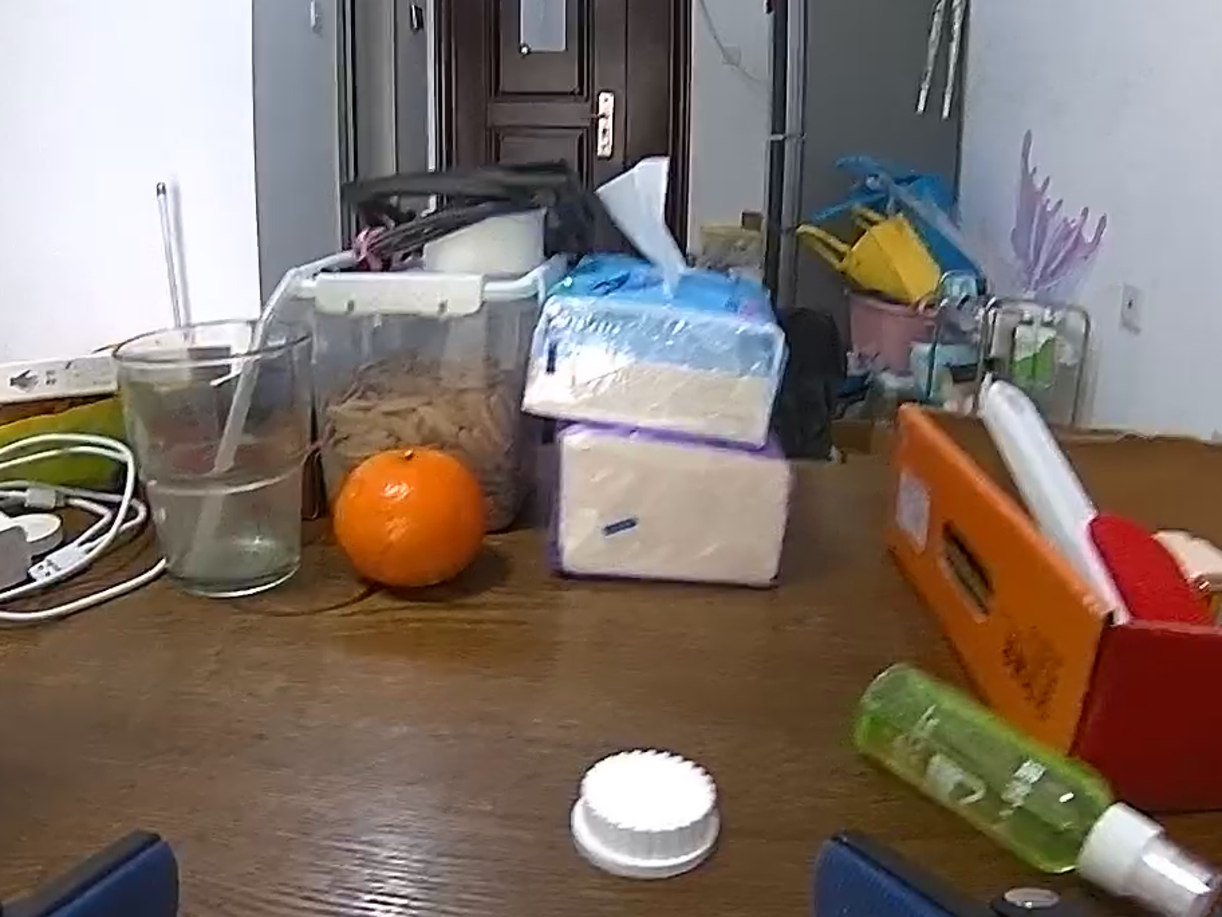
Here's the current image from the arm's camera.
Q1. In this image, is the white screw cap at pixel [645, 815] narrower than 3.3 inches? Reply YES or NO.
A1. YES.

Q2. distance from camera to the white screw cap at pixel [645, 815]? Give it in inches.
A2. 11 inches.

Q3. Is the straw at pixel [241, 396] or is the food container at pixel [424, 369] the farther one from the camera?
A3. The food container.

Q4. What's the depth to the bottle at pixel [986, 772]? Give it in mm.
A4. 267 millimetres.

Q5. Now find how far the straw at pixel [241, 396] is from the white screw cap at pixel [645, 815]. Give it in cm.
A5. 23 centimetres.

